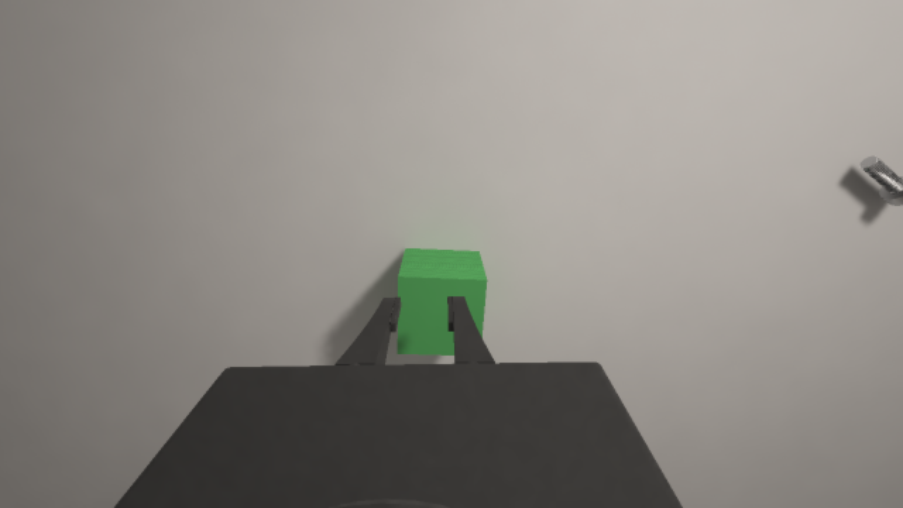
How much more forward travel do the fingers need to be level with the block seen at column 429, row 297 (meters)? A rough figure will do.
0.02 meters
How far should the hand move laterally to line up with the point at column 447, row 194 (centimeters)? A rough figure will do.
1 centimeter to the right
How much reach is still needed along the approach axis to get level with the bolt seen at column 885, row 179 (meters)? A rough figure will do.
0.06 meters
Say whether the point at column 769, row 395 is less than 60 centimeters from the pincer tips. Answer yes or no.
yes
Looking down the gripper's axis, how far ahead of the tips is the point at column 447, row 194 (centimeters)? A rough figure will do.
7 centimeters
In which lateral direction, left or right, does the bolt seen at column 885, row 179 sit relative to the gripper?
right
